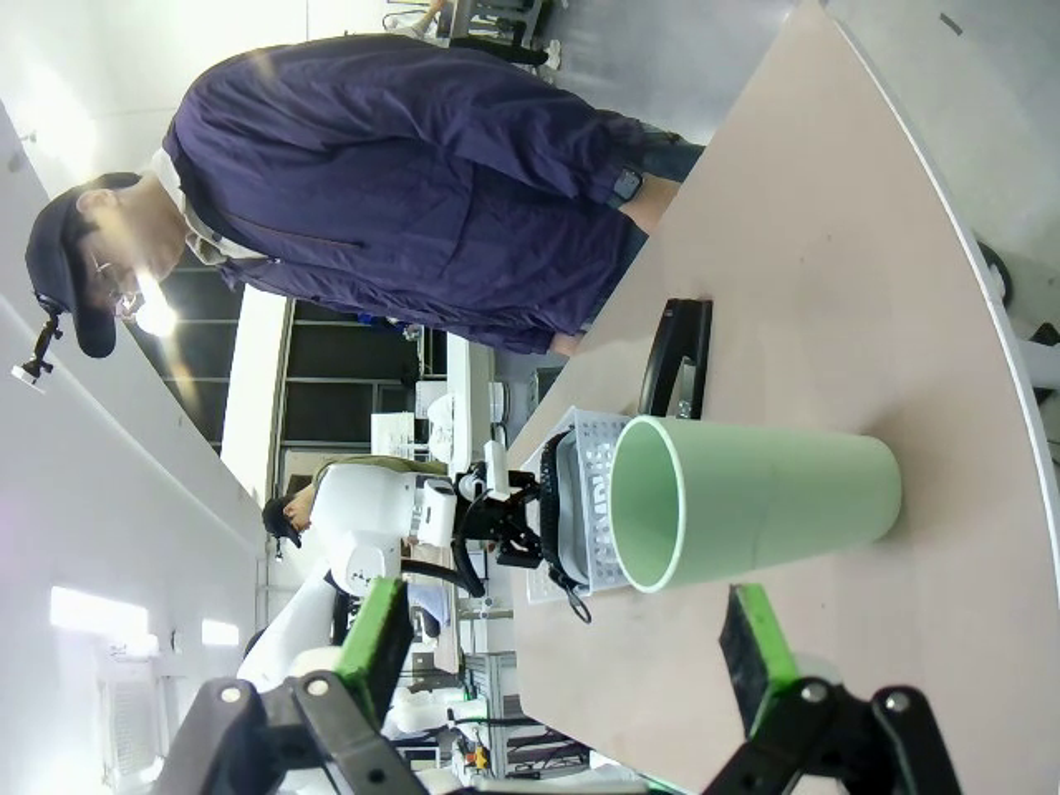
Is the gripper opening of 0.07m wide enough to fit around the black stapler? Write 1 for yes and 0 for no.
1
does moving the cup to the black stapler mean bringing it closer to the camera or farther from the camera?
farther
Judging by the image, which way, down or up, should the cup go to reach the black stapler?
up
